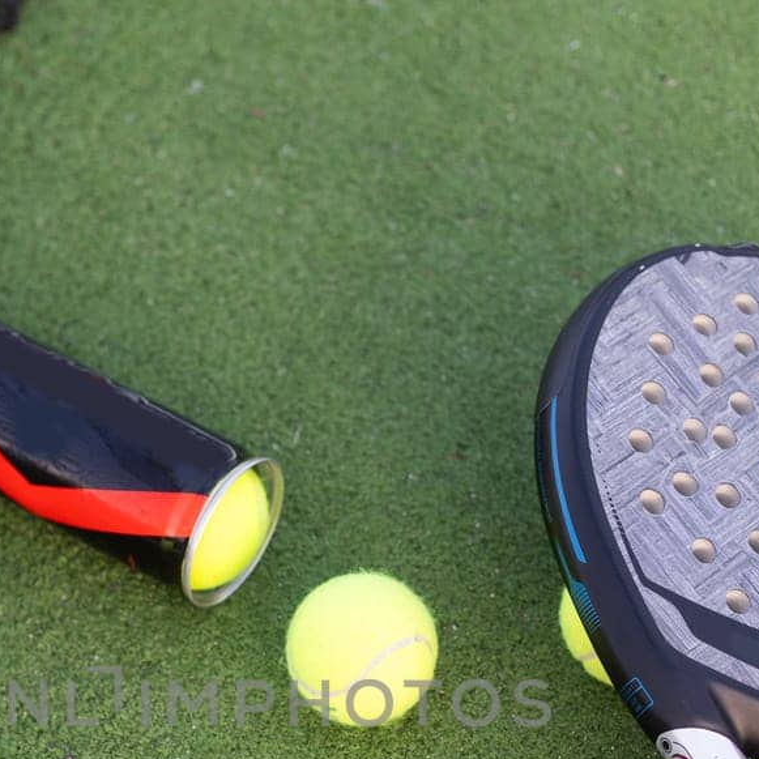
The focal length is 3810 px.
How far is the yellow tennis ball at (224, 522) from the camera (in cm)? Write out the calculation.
Endpoints: (252, 465), (192, 594)
Actual size ≈ 6.4 cm
Size in pixels = √((252 - 192)² + (594 - 465)²) = 142 px
Depth = focal length × actual size / size in pixels = 3810 × 6.4 / 142 = 171.7 cm
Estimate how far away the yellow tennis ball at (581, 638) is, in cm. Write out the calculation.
Endpoints: (560, 592), (604, 685)
Actual size ≈ 4.6 cm
Size in pixels = √((604 - 560)² + (685 - 592)²) = 103 px
Depth = focal length × actual size / size in pixels = 3810 × 4.6 / 103 = 170.2 cm
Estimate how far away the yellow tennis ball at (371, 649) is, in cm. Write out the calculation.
Endpoints: (361, 571), (361, 728)
Actual size ≈ 6.8 cm
Size in pixels = 728 - 571 = 157 px
Depth = focal length × actual size / size in pixels = 3810 × 6.8 / 157 = 165.0 cm
